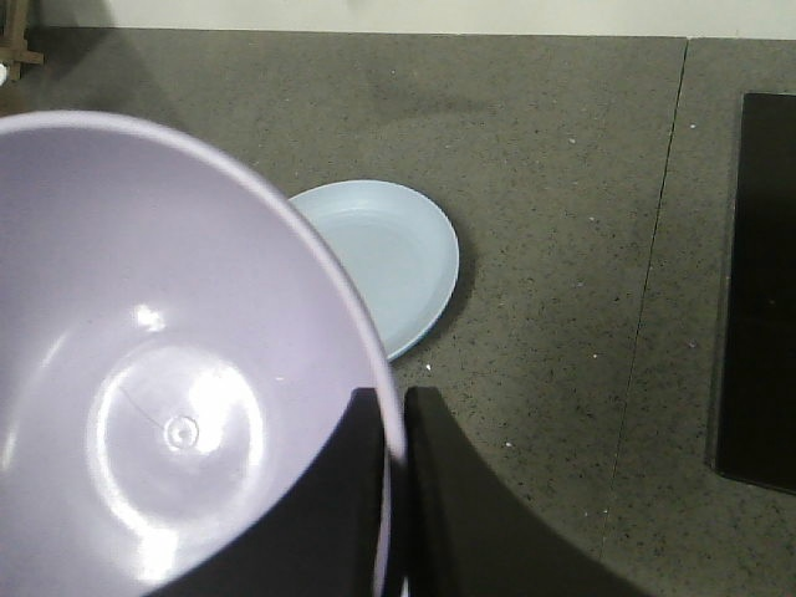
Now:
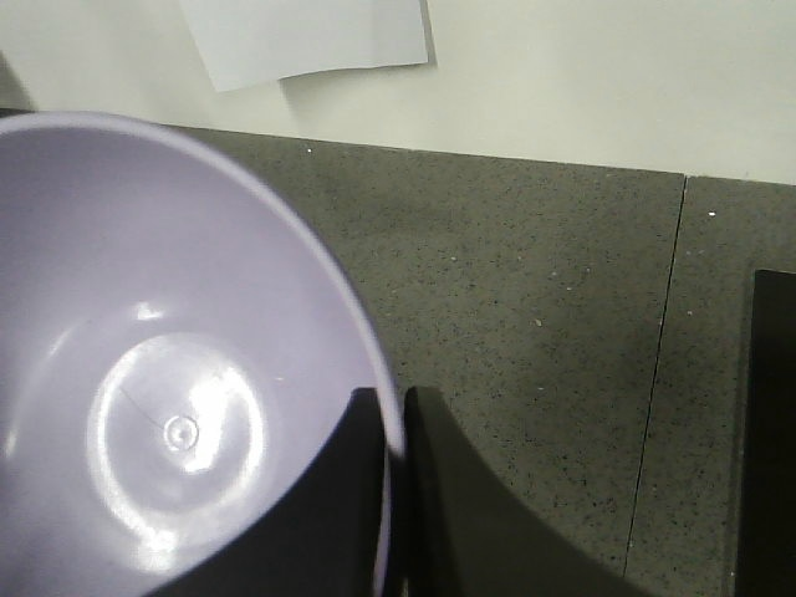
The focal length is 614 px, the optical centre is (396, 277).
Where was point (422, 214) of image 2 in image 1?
[469, 79]
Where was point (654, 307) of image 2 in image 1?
[665, 125]
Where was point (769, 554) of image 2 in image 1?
[757, 262]
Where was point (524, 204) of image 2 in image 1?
[555, 66]
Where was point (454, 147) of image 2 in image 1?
[493, 30]
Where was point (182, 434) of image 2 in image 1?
moved
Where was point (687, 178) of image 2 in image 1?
[688, 41]
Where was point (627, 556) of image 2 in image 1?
[649, 275]
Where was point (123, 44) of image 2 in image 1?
out of view
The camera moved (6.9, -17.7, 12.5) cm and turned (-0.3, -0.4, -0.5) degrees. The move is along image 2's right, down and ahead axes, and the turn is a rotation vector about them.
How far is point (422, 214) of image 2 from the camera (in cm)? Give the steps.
In image 1: (469, 79)
Lens distortion: small
Corrected for the turn = (469, 79) rotated by (0.3, 0.4, 0.5) degrees = (475, 76)
Shift in y = 76 - 214 = -138 px
Pixels from centre = 76 - 277 = -201 px
Depth = (focal length * move down - pixels from centre * move ahead) / shift = (614 * (-17.7) - (-201) * 12.5) / (-138) = (-10867.8 - (-2512.5)) / (-138) = -8355.3 / (-138) = 60.5 cm
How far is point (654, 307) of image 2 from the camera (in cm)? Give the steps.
In image 1: (665, 125)
Lens distortion: small
Corrected for the turn = (665, 125) rotated by (0.3, 0.4, 0.5) degrees = (672, 123)
Shift in y = 123 - 307 = -184 px
Pixels from centre = 123 - 277 = -154 px
Depth = (focal length * move down - pixels from centre * move ahead) / shift = (614 * (-17.7) - (-154) * 12.5) / (-184) = (-10867.8 - (-1925)) / (-184) = -8942.8 / (-184) = 48.6 cm
